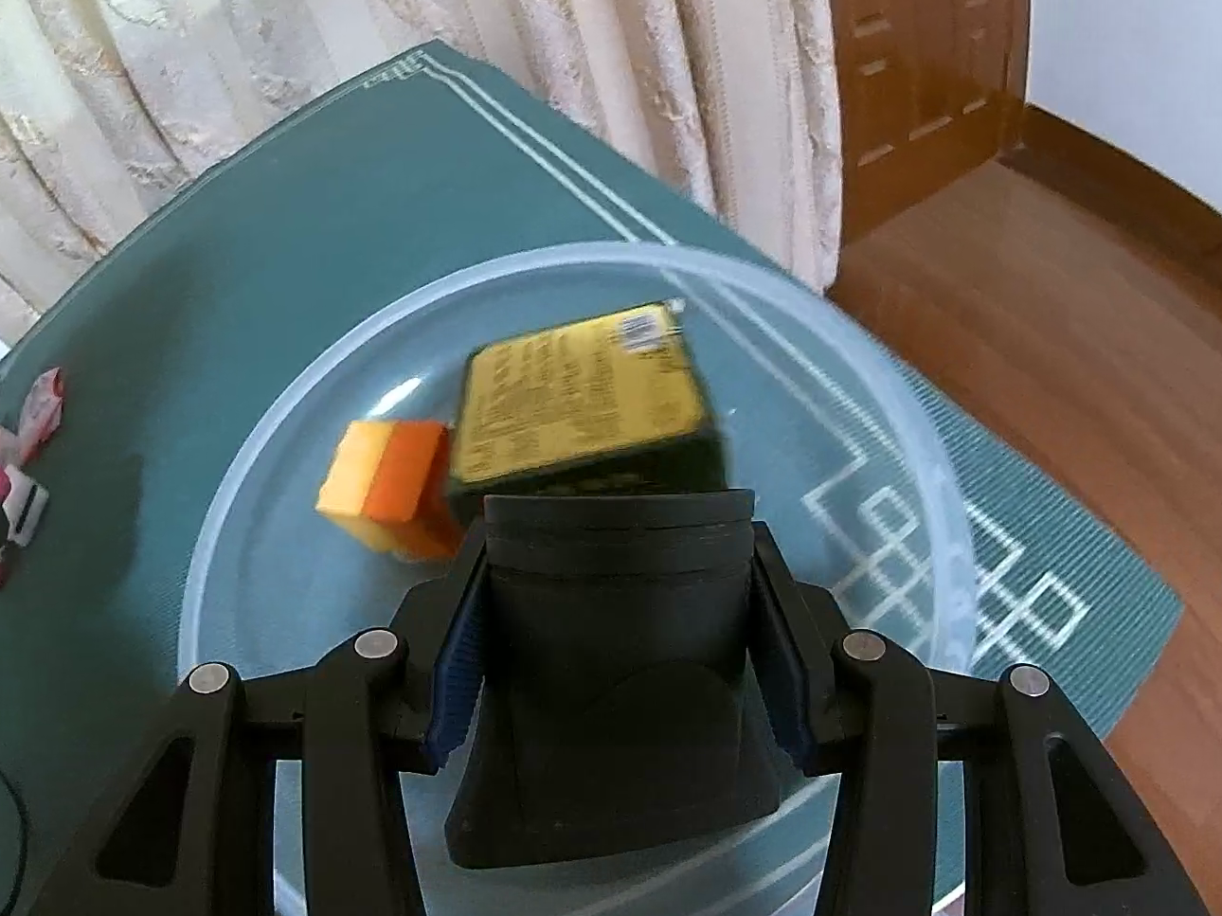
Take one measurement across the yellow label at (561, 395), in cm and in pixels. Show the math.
Real span ~ 6.1 cm
Edge pixels: (459, 421), (687, 364)
Span in pixels = sqrt((687 - 459)**2 + (421 - 364)**2) = 235 px
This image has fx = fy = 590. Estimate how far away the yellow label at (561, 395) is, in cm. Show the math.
Depth = focal length * real span / span in pixels = 590 * 6.1 / 235 = 15.3 cm
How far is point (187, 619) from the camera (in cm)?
14.0
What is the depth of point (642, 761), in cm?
8.7
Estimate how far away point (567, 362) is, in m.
0.16
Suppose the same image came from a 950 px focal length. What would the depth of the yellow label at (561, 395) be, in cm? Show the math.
Depth = focal length * real span / span in pixels = 950 * 6.1 / 235 = 24.7 cm
